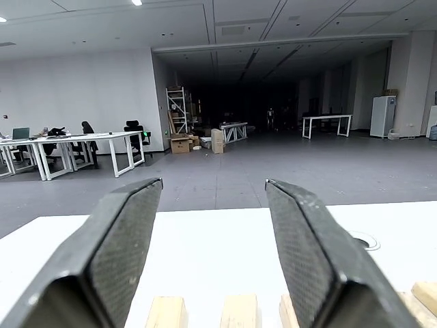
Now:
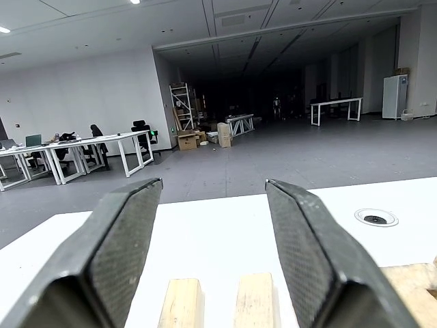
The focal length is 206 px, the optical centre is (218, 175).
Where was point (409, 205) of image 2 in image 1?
[391, 229]
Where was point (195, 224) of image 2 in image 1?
[183, 236]
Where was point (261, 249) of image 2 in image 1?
[248, 267]
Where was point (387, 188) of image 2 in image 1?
[371, 211]
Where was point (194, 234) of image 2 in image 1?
[182, 247]
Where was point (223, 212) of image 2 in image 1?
[212, 225]
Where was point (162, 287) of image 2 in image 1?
[146, 303]
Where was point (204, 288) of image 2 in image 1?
[189, 306]
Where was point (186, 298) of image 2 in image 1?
[170, 318]
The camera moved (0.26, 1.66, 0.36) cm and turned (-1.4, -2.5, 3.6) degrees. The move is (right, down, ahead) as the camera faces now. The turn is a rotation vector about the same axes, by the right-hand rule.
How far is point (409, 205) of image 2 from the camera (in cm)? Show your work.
Match in image 1: (391, 229)
Lens distortion: small
Without the rotation = (391, 229) rotated by (1.4, 2.5, -3.6) degrees = (409, 214)
Disparity in y = 214 - 205 = 9 px, too small to triangulate
Depth ≈ 36.2 cm
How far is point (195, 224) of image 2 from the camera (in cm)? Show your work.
Match in image 1: (183, 236)
Lens distortion: small
Without the rotation = (183, 236) rotated by (1.4, 2.5, -3.6) degrees = (196, 232)
Disparity in y = 232 - 224 = 8 px, too small to triangulate
Depth ≈ 39.4 cm
